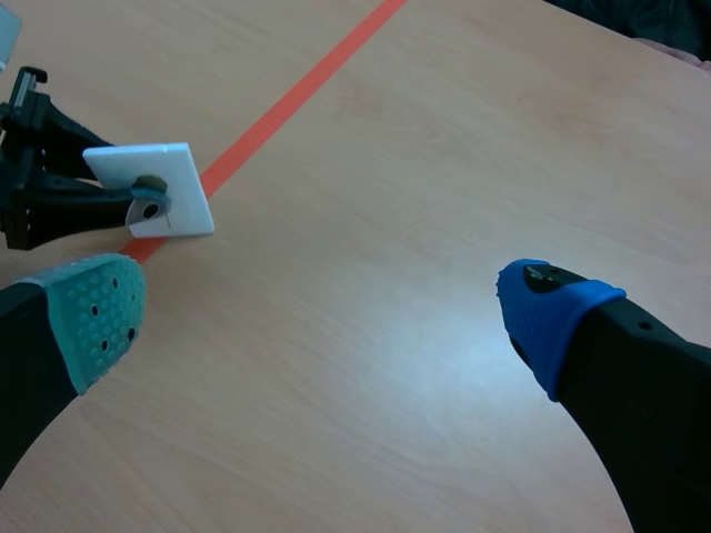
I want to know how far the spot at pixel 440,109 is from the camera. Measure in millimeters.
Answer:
Estimated at 415 millimeters.
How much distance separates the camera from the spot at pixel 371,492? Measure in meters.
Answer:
Roughly 0.257 meters.
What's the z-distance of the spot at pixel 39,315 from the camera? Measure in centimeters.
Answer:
Estimated at 7.7 centimeters.
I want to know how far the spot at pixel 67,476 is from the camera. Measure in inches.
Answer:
9.6 inches from the camera.
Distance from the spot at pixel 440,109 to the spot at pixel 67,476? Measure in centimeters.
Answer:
It comes to 40.1 centimeters.
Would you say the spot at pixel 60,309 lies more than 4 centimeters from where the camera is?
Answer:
yes
